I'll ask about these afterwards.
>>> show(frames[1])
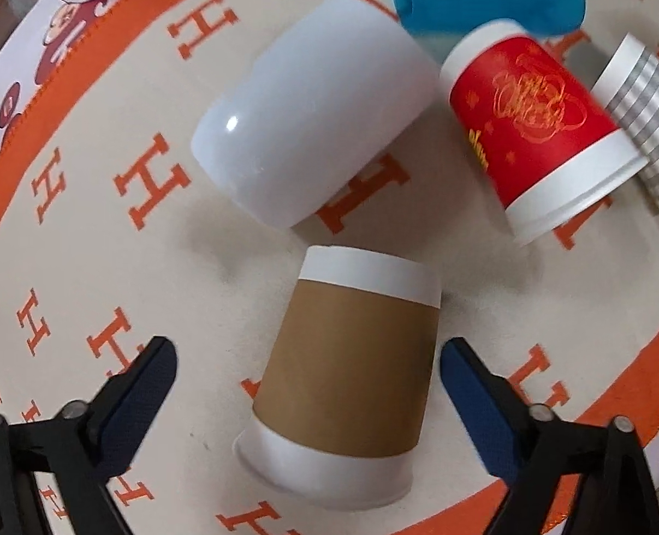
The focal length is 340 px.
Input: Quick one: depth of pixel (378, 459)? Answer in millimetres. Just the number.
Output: 93
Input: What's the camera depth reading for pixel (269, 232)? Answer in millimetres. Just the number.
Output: 162
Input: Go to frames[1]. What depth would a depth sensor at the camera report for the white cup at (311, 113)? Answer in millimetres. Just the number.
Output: 106
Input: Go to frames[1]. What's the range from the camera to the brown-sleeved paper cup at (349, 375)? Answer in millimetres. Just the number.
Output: 97
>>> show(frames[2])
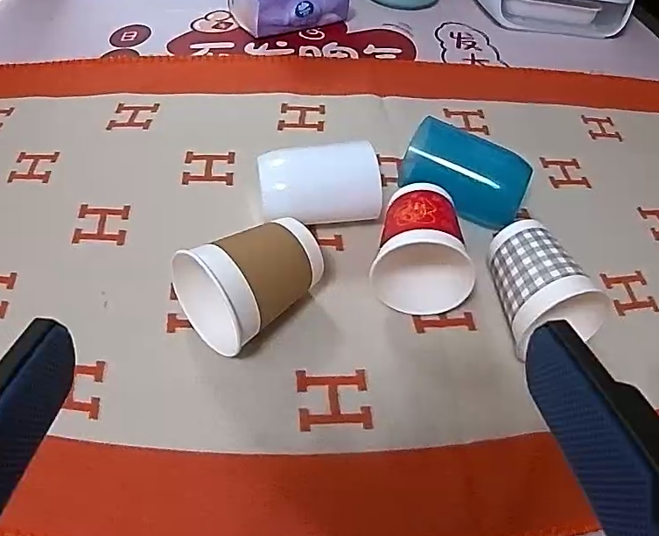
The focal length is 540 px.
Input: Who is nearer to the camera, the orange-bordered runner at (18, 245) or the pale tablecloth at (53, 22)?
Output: orange-bordered runner
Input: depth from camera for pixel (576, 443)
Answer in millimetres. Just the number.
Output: 92
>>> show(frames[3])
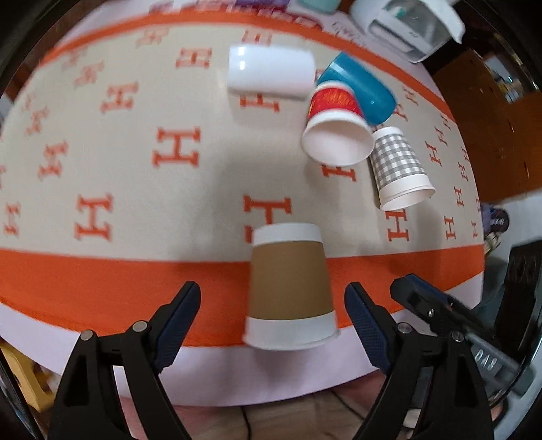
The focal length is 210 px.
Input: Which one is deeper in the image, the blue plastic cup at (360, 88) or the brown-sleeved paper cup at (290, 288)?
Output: blue plastic cup
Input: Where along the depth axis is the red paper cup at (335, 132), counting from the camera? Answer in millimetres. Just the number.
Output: 176
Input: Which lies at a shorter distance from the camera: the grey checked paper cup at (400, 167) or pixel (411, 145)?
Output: grey checked paper cup at (400, 167)
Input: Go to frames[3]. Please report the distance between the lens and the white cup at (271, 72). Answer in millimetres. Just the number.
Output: 168
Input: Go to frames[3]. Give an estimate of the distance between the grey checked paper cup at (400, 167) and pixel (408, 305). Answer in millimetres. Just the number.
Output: 139
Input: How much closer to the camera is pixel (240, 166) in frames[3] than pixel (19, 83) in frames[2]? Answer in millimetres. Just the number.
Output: 344
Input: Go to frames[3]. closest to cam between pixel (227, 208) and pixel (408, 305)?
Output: pixel (408, 305)
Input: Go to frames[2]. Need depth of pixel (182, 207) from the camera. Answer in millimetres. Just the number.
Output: 434
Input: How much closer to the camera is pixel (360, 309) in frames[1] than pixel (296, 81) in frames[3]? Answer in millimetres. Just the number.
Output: 79
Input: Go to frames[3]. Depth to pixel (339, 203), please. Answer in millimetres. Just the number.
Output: 214
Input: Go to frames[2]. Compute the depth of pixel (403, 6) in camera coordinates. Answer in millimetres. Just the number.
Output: 705
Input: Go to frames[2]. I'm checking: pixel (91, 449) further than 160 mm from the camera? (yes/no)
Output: Yes.
